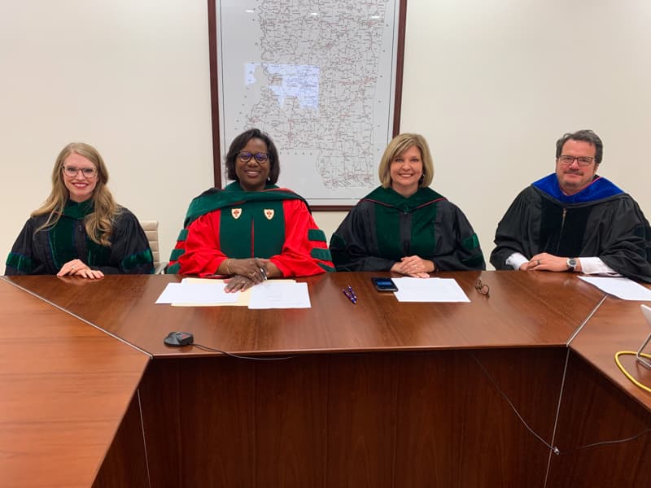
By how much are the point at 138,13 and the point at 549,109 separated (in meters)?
3.11

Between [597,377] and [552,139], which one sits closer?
[597,377]

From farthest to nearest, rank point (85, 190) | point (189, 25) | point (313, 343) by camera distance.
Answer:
point (189, 25) > point (85, 190) > point (313, 343)

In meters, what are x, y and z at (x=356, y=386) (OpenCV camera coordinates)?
(0.11, 0.51, 1.48)

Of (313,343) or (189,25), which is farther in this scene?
(189,25)

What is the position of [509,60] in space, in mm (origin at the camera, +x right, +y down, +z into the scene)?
(1396, -1389, 3156)

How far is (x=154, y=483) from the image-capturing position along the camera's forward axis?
143 cm

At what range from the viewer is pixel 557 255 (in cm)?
235

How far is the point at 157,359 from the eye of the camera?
1.44 m

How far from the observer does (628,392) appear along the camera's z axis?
1.05 metres

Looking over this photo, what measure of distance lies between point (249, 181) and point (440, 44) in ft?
6.22

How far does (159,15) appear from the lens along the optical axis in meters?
2.85

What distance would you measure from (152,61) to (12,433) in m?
2.70

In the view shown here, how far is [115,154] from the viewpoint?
3.04 m

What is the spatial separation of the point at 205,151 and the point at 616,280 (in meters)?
2.66

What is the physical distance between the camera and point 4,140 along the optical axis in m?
2.96

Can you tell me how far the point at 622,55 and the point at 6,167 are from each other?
15.4 feet

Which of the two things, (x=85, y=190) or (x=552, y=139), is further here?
(x=552, y=139)

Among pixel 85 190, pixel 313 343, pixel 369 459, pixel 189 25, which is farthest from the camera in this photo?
pixel 189 25

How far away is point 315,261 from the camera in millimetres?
2047

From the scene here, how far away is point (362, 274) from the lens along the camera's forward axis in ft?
6.59

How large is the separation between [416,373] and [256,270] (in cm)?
79

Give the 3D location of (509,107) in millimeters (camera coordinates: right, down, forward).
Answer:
(1434, -1061, 3244)
